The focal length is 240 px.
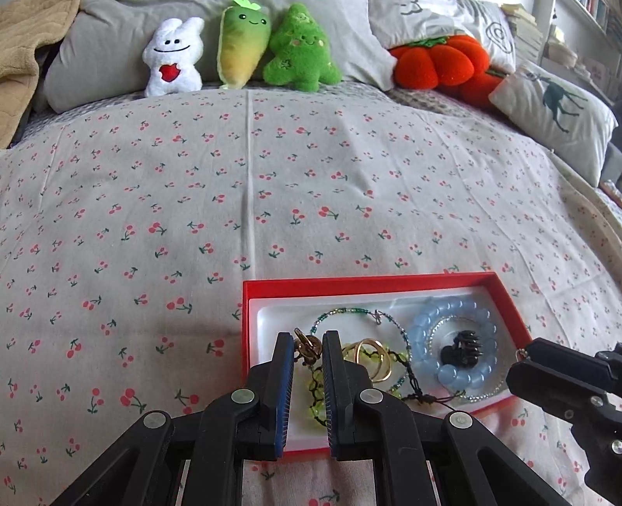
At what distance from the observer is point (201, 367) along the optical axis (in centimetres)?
16.4

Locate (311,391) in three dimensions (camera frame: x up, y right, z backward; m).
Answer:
(-0.066, 0.000, -0.134)

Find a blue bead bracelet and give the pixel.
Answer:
[447, 374]

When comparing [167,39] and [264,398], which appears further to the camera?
[167,39]

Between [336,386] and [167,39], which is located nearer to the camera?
[336,386]

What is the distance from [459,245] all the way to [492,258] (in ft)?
0.15

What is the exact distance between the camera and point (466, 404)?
13.1 cm

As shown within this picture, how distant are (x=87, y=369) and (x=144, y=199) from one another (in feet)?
0.60

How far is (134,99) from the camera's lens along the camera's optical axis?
17.71 inches

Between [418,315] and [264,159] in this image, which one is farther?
[264,159]

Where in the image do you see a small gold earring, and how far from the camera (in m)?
(305, 345), 0.147 m

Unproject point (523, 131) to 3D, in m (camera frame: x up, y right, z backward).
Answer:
(0.357, 0.585, -0.563)

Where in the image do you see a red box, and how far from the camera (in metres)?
[362,286], 0.170 metres

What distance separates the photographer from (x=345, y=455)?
0.210ft

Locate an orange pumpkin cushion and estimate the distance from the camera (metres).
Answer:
(439, 62), 0.574 metres

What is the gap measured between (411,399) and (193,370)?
131mm

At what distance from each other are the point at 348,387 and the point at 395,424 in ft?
0.07

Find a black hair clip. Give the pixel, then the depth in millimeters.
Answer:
(463,348), 147 millimeters

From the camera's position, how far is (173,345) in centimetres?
16.9

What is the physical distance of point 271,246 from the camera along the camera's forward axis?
0.24m

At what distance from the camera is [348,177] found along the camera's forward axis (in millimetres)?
318

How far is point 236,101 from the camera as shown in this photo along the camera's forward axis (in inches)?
14.07
